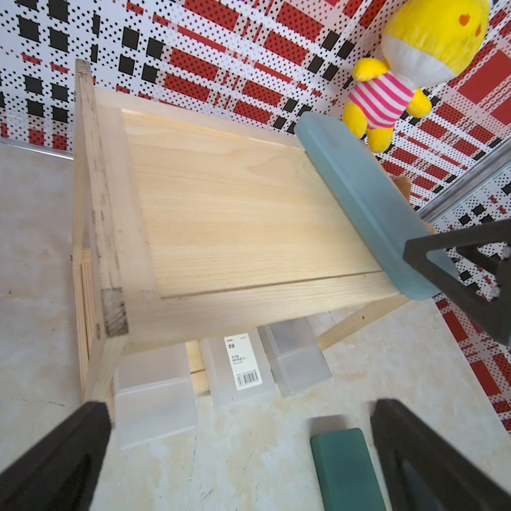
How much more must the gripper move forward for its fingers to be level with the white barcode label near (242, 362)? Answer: approx. 17.6 cm
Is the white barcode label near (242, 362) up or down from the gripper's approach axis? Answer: down
